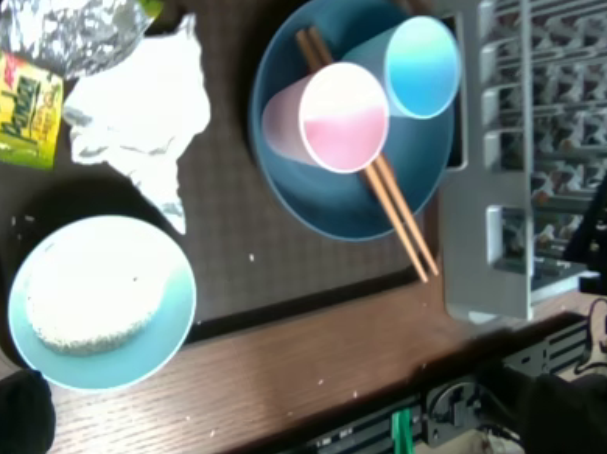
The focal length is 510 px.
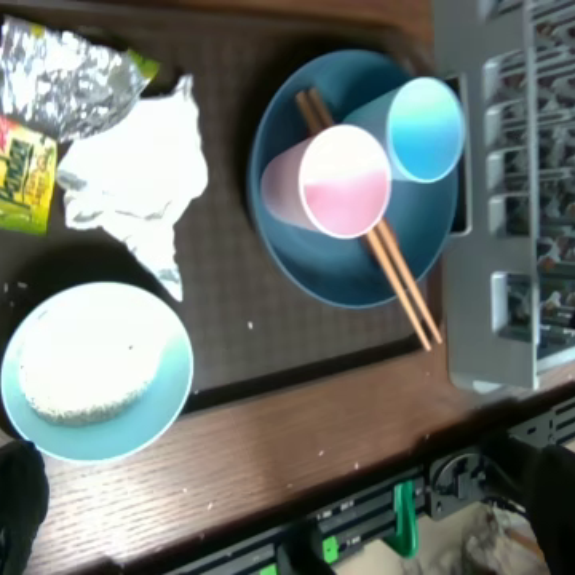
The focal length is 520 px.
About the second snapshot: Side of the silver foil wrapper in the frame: left.
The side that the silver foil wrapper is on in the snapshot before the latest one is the left.
